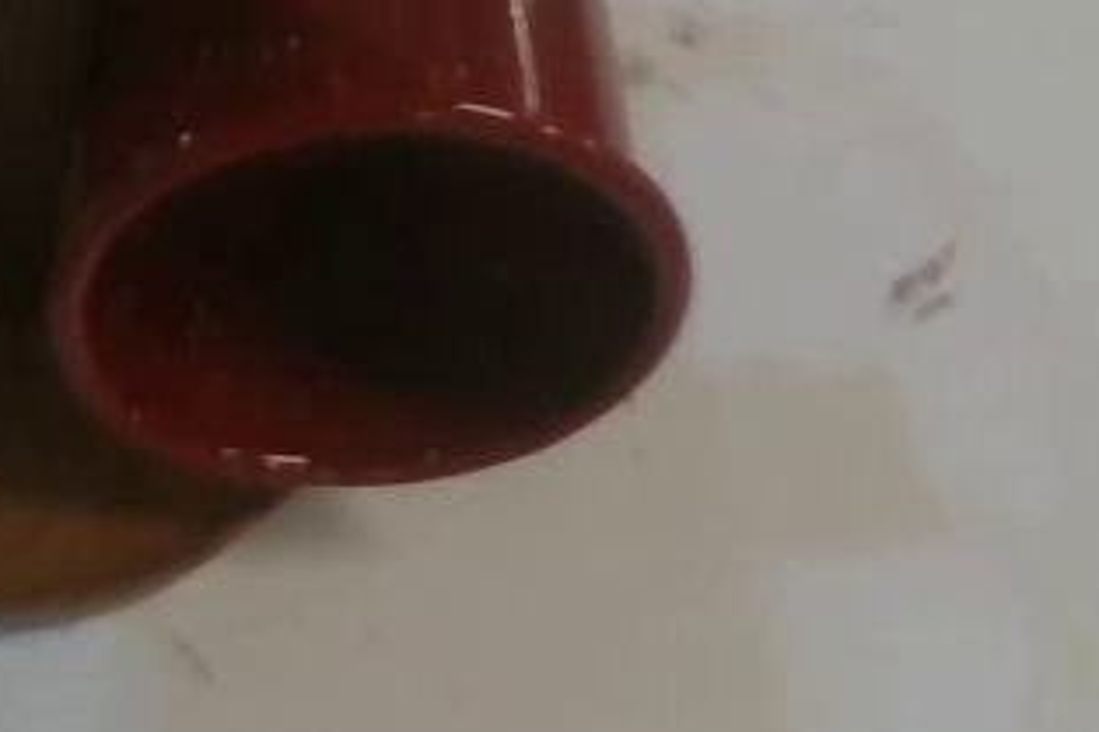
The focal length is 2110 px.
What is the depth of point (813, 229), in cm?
47.2
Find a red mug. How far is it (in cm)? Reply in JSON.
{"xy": [369, 253], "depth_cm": 38.1}
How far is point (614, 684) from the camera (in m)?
0.408
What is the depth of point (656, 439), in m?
0.436
